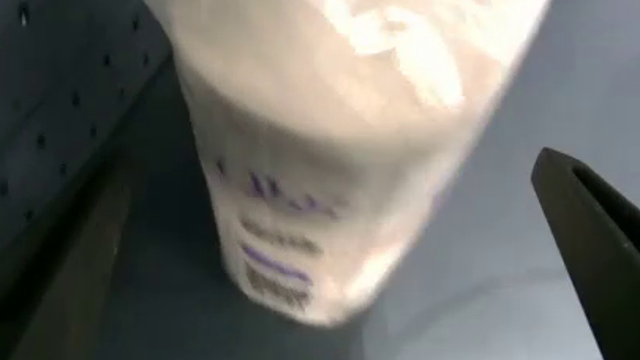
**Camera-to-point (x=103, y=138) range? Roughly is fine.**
~11 in

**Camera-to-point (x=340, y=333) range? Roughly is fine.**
~9 in

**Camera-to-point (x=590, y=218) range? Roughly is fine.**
~4 in

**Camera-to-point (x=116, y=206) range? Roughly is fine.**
~4 in

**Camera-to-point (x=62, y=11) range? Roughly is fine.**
~9 in

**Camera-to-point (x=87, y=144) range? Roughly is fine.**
~10 in

